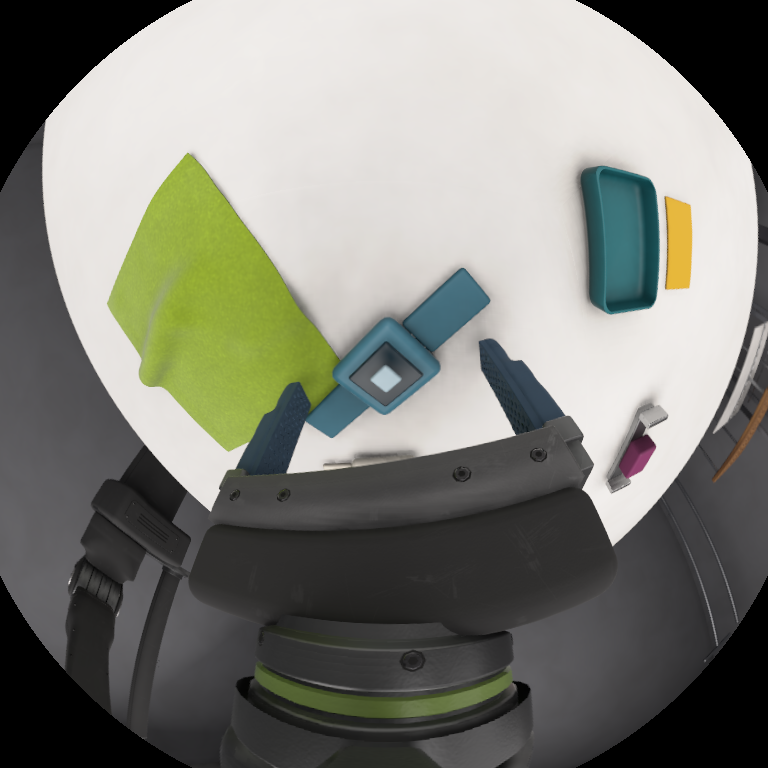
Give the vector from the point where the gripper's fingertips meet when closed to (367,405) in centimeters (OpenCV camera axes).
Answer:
(-1.4, 2.1, 2.6)

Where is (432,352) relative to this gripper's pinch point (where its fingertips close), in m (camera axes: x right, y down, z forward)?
(0.028, -0.015, 0.009)

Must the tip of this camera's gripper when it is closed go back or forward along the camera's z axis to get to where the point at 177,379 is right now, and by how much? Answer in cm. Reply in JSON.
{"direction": "forward", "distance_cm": 2.4}

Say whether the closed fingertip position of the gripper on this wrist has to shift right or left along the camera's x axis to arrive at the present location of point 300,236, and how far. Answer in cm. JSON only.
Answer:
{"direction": "left", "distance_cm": 5.0}

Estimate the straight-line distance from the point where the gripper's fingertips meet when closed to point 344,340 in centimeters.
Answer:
3.6

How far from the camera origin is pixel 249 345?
15.7 centimetres

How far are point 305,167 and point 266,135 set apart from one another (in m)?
0.036

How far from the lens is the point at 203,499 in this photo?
301 millimetres

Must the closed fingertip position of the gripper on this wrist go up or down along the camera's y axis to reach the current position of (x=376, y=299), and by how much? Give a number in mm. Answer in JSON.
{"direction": "up", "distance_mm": 44}

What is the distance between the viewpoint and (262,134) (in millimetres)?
86

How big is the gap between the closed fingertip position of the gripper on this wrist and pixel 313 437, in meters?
0.096

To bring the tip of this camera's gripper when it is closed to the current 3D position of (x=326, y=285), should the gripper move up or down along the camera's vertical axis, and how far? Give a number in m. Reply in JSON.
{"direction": "up", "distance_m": 0.052}

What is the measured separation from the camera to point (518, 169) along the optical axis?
0.096 metres

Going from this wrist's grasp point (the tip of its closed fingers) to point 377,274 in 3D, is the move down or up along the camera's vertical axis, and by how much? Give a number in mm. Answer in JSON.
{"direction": "up", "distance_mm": 56}

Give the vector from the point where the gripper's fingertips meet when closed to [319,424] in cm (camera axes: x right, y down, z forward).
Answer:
(-5.2, 3.6, 3.6)

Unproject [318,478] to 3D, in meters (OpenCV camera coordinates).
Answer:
(-0.019, 0.027, 0.070)

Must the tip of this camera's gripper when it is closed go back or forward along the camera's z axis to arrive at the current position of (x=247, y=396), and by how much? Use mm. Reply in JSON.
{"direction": "forward", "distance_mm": 31}

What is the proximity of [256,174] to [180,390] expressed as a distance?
189 millimetres

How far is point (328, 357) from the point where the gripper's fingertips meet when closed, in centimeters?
4.2

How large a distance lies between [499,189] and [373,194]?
0.070 meters
